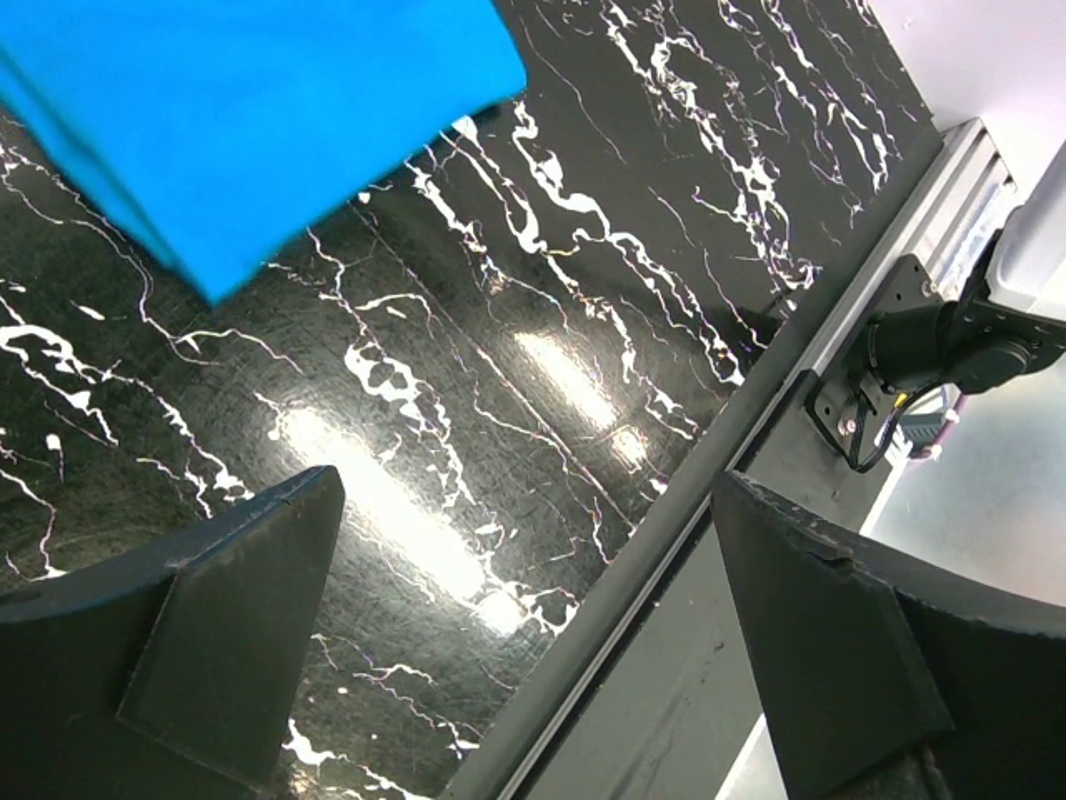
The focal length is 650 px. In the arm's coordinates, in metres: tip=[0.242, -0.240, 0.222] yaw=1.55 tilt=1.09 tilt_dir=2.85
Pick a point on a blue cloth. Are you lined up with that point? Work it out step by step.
Blue cloth: pixel (217, 124)
Spot straight below the gripper: (342, 497)
Offset right in the picture ≈ -0.074 m
Offset up in the picture ≈ 0.170 m
Picture right, in the arm's axes = (cos(yaw), sin(yaw)) = (cos(1.55), sin(1.55)) = (0.021, 1.000)
Picture up, in the arm's axes = (-sin(yaw), cos(yaw)) = (-1.000, 0.021)
Move = offset right × picture right + offset up × picture up = -0.074 × (0.021, 1.000) + 0.170 × (-1.000, 0.021) = (-0.172, -0.070) m
Target = tip + move = (0.242, -0.240) + (-0.172, -0.070) = (0.070, -0.310) m
Length of the move = √((-0.172)² + (-0.070)²) = 0.186 m
Lined up (within 0.02 m)? 0.186 ≥ 0.02, so no
